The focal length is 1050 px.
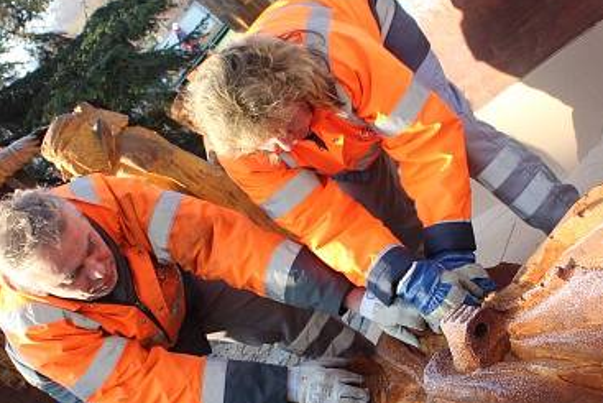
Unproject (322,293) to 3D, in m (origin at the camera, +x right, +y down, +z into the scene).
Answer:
(0.06, 0.27, 3.10)

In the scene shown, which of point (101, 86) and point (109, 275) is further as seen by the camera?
point (101, 86)

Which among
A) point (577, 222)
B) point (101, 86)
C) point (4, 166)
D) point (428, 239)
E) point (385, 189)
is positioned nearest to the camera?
point (577, 222)

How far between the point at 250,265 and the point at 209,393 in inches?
15.7

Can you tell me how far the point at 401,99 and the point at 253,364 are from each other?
95 cm

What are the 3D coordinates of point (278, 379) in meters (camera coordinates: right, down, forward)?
(-0.07, 0.53, 3.15)

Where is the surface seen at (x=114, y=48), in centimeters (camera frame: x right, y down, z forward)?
(-129, -106, 755)

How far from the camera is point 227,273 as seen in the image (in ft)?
10.5

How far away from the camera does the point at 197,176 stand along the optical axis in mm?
4108

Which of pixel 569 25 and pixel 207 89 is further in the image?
pixel 569 25

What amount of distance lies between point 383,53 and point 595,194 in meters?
0.77

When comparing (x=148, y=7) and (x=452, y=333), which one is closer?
(x=452, y=333)

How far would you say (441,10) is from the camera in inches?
166

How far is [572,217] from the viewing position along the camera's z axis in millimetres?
2415

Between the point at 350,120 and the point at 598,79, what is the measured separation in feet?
4.73

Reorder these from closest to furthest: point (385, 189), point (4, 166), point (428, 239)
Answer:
point (428, 239) → point (385, 189) → point (4, 166)

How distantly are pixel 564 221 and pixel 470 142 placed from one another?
0.65 metres

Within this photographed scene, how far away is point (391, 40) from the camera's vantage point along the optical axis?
10.9 feet

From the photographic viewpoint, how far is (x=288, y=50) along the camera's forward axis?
2.67 meters

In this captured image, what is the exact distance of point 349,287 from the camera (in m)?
3.09

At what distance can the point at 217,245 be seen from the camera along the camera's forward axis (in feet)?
10.6

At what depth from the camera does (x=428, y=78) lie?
11.0 feet

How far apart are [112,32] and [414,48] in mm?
4703
